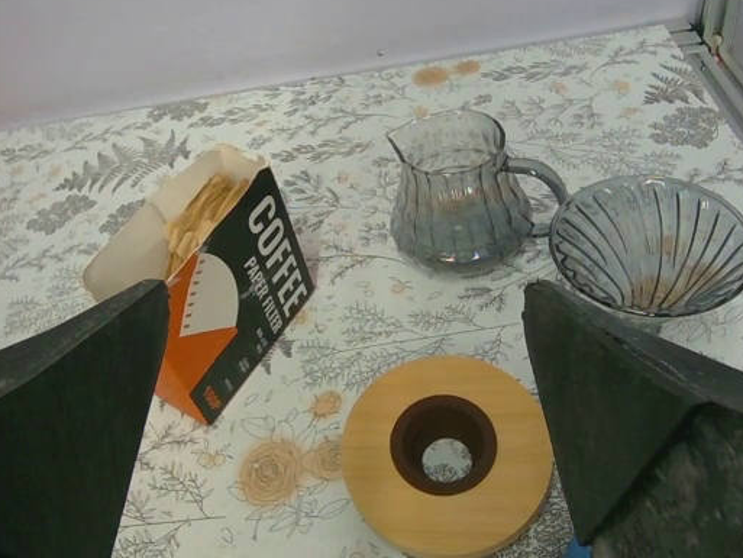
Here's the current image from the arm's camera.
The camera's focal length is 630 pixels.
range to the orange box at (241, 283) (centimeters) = 41.4
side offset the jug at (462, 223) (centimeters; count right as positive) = 8.2
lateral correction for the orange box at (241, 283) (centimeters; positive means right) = -7.0
